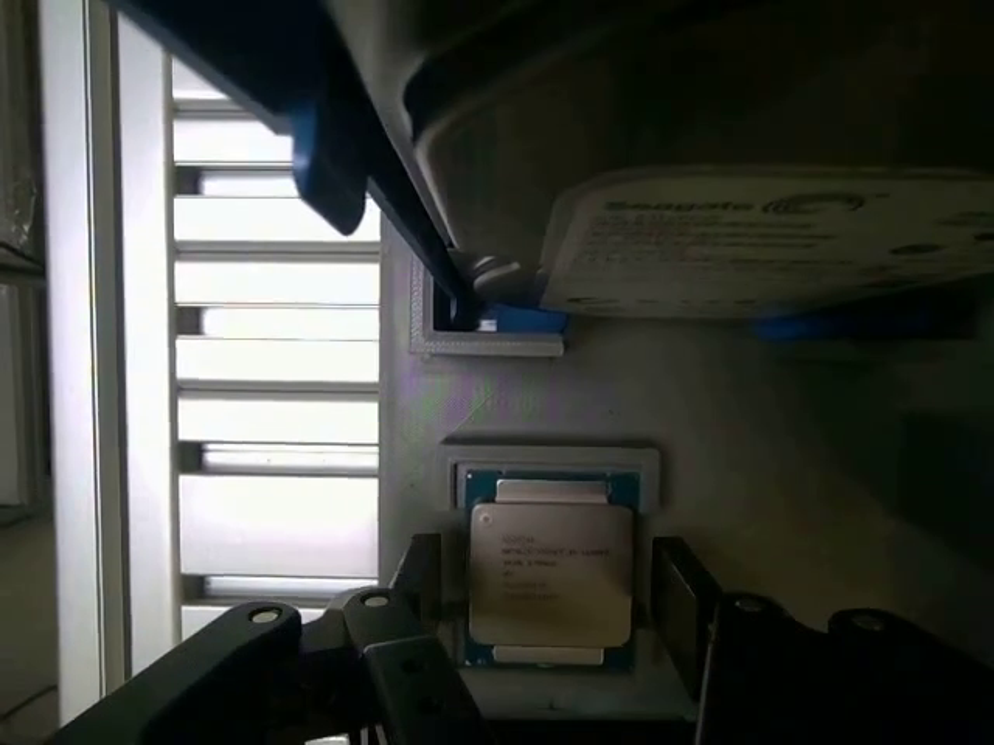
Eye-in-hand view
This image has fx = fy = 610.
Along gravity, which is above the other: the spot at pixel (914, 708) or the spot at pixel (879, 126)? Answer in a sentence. The one that's higher is the spot at pixel (879, 126).
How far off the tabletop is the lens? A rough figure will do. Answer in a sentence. The camera is 171 millimetres above the tabletop.
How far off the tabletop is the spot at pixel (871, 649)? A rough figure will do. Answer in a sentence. Measured up from the tabletop, the spot at pixel (871, 649) is at 80 millimetres.
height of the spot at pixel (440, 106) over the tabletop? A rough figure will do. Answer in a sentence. Relative to the tabletop, the height of the spot at pixel (440, 106) is 134 millimetres.
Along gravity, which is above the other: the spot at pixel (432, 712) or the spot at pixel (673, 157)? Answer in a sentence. The one that's higher is the spot at pixel (673, 157).
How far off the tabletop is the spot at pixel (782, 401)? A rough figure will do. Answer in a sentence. Measured up from the tabletop, the spot at pixel (782, 401) is at 0 millimetres.
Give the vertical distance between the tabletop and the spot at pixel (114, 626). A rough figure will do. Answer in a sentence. The spot at pixel (114, 626) is 0 millimetres above the tabletop.
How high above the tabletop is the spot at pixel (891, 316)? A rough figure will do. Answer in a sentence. The spot at pixel (891, 316) is 25 millimetres above the tabletop.
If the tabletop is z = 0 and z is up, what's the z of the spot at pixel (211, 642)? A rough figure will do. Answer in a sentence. The spot at pixel (211, 642) is 89 millimetres above the tabletop.
